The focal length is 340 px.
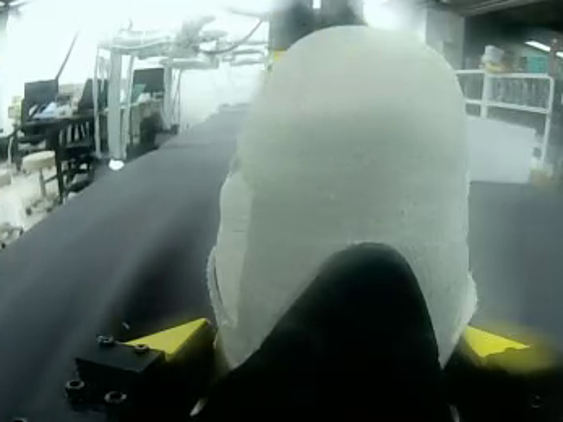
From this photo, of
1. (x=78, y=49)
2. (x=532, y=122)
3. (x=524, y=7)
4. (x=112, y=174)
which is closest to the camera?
(x=112, y=174)

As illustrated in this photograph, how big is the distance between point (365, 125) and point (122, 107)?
90.79 inches

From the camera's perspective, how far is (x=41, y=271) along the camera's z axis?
0.19 m

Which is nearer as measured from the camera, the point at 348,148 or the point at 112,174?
the point at 348,148

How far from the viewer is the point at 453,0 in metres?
4.04

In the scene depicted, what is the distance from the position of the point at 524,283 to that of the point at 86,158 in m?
3.20

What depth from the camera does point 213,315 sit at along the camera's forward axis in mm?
160

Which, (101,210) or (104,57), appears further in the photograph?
(104,57)

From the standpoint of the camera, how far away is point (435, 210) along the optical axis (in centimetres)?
7.2

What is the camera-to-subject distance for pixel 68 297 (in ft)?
0.54

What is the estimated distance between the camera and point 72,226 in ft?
0.85

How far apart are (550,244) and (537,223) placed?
61mm

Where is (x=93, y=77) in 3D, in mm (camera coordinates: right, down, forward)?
(-1186, -796, 1766)

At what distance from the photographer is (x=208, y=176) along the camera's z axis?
43.4 cm

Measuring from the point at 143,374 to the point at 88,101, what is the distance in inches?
95.49

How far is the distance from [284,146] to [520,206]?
0.40 meters

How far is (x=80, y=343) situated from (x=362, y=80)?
0.16 metres

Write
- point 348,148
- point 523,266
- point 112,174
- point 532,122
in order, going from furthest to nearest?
point 532,122, point 112,174, point 523,266, point 348,148

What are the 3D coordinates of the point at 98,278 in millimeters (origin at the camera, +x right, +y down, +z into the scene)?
(-113, 41, 186)

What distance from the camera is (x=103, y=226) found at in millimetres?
262

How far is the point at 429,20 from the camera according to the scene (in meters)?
4.24

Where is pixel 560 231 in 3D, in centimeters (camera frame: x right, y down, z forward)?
(28.6, 2.3, 26.8)

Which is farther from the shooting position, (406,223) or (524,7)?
(524,7)
